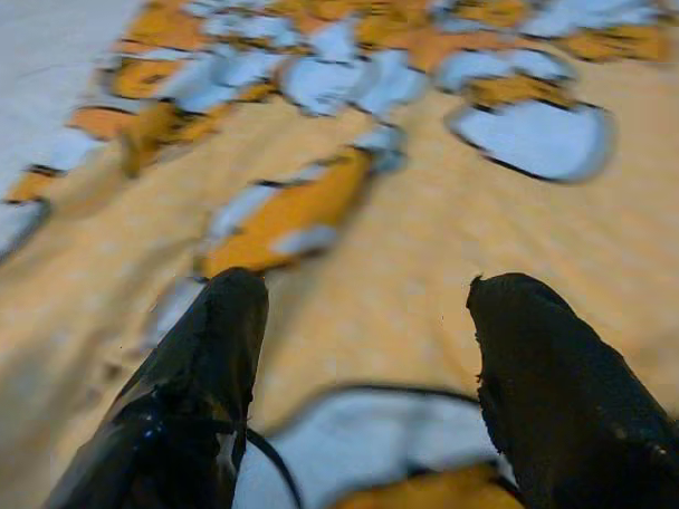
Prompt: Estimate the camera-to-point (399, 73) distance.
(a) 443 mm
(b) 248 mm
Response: a

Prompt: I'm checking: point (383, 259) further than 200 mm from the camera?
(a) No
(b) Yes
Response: b

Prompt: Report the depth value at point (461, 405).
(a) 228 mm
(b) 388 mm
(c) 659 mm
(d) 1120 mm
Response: a

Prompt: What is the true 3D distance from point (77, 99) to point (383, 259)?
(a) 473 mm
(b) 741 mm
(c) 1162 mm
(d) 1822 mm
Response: a

